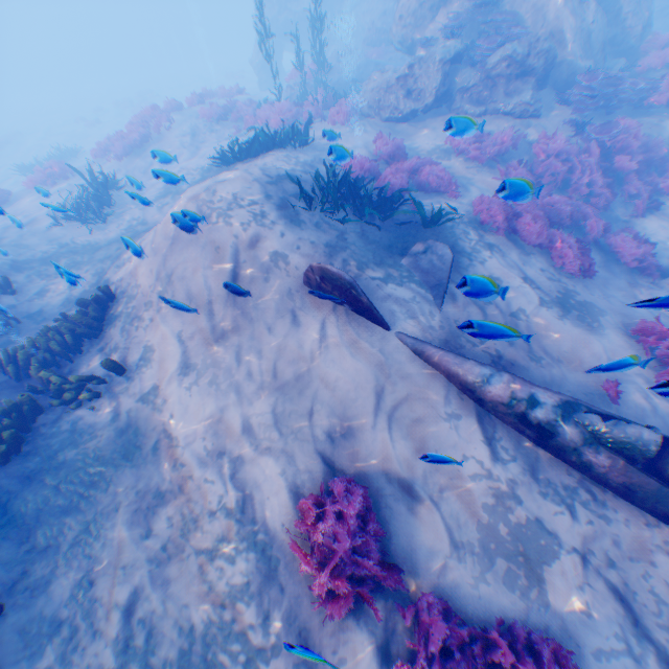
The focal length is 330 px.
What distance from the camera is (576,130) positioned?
11500 mm

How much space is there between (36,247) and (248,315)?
10017 millimetres

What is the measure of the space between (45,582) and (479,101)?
17.7 m

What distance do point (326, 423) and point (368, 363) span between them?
1263 mm

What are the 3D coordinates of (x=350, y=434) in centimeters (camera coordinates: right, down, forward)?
(26, 159, 532)

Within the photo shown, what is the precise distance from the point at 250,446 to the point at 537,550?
4380 millimetres

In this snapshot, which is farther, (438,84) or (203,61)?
(203,61)

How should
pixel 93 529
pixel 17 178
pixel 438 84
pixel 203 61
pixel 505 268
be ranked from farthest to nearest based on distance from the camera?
1. pixel 203 61
2. pixel 17 178
3. pixel 438 84
4. pixel 505 268
5. pixel 93 529

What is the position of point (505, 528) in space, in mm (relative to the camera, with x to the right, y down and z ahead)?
(2421, 2747, 4738)

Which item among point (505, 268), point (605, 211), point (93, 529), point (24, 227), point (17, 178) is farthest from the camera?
point (17, 178)

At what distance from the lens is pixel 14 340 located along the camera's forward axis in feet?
27.0

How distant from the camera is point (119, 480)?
5.52m

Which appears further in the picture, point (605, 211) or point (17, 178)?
point (17, 178)

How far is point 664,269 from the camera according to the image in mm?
9398

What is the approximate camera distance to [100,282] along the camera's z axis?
9133mm

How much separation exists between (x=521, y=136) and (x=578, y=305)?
6908mm

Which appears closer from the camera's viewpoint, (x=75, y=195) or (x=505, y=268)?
(x=505, y=268)

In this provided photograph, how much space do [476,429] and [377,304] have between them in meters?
2.77

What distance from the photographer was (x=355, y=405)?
553 cm

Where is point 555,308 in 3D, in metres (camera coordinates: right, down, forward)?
(4.73, -0.55, 7.16)

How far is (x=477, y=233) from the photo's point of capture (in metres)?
8.52

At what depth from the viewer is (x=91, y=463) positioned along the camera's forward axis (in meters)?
5.77

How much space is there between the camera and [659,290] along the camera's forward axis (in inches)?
340
